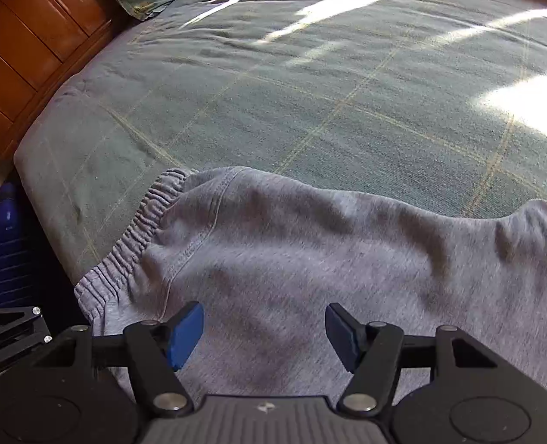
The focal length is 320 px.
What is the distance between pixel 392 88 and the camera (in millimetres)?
297

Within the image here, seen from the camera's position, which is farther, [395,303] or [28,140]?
[28,140]

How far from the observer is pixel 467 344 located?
0.248ft

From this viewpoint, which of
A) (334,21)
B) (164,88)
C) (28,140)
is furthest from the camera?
(28,140)

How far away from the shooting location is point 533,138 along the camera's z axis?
21.0cm

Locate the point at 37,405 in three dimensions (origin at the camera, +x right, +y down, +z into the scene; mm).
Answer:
(-48, 37, 44)

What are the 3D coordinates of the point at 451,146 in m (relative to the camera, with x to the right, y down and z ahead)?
(0.151, -0.065, 0.239)

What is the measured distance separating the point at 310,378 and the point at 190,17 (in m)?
0.762

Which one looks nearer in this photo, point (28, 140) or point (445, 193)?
point (445, 193)

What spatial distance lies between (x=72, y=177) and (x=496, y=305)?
0.565 meters

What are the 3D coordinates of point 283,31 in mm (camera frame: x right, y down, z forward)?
(17, -295, 435)

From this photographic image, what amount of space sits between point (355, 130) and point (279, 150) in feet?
0.247

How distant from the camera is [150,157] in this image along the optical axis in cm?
38.1

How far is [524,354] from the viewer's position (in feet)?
0.474

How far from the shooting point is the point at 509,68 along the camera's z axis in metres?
0.256

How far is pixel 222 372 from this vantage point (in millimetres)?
182

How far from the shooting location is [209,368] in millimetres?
186

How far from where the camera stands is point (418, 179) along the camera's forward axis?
237 millimetres

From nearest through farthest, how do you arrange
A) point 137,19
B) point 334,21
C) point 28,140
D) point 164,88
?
1. point 334,21
2. point 164,88
3. point 28,140
4. point 137,19

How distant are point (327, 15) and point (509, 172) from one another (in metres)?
0.368

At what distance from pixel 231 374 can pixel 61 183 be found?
1.524 feet

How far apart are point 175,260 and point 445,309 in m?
0.189
